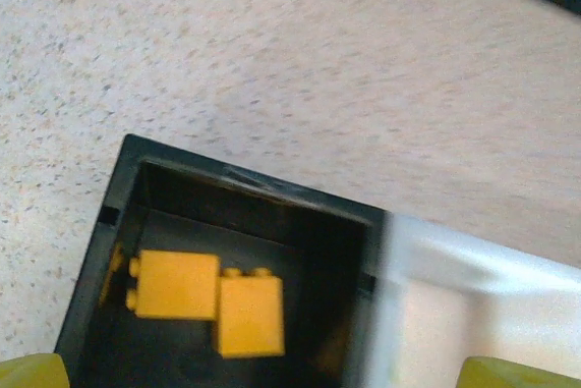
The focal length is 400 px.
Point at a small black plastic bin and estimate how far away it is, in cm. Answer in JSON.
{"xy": [146, 376], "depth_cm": 21.2}
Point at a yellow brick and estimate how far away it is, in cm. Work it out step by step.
Location: (177, 282)
Opposite edges: (137, 283), (216, 288)
Span in pixels = √((216 - 137)² + (288 - 283)²) = 79 px
Real span ≈ 3.8 cm
Distance from the camera = focal length × real span / span in pixels = 400 × 3.8 / 79 = 19.2 cm
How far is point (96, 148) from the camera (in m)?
0.23
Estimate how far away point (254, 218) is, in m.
0.20
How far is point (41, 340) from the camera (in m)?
0.21
